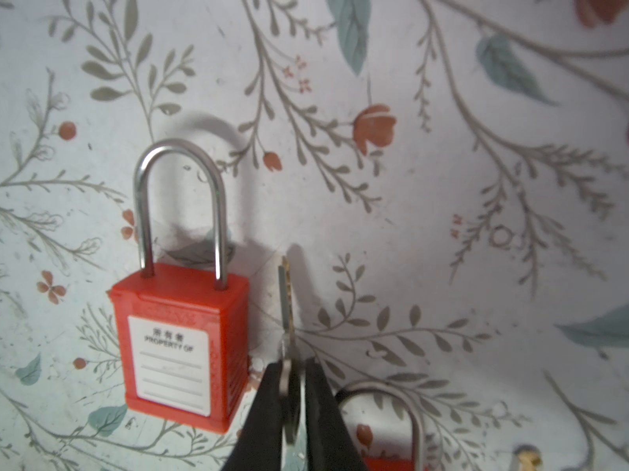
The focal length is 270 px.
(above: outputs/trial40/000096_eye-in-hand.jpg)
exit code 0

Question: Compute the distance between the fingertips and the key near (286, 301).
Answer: 0.027 m.

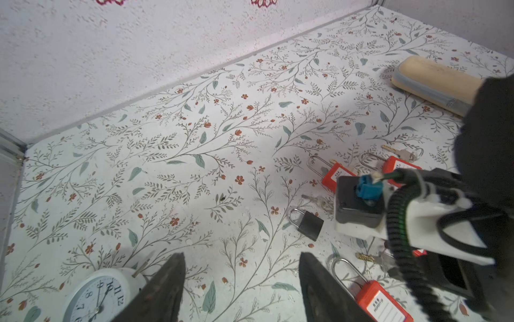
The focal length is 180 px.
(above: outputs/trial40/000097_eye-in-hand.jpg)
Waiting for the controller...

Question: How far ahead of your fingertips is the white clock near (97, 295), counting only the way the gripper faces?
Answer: 0.069 m.

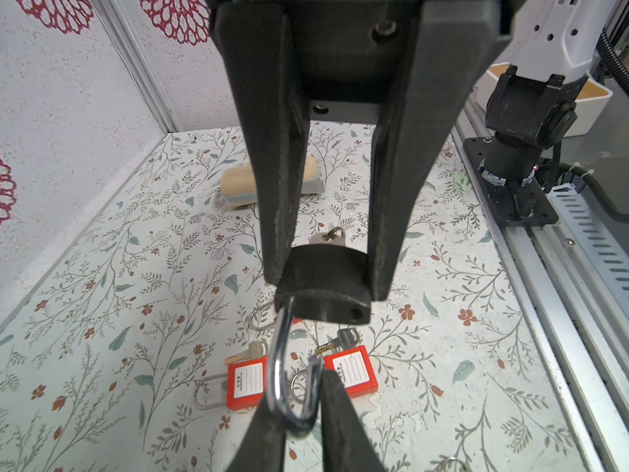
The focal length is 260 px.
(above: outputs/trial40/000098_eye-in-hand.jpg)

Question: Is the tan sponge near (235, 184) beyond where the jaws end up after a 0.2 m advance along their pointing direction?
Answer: Yes.

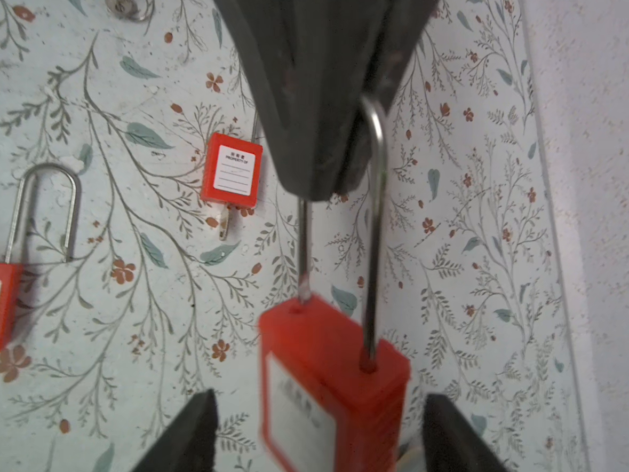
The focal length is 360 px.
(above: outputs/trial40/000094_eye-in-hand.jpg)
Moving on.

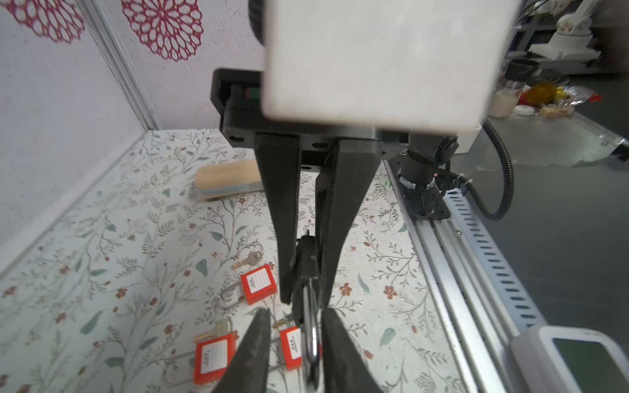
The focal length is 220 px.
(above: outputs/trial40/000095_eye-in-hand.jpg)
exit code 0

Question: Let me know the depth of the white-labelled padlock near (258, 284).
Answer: 0.321 m.

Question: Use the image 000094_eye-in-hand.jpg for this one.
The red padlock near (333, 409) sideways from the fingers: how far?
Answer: Right: 0.004 m.

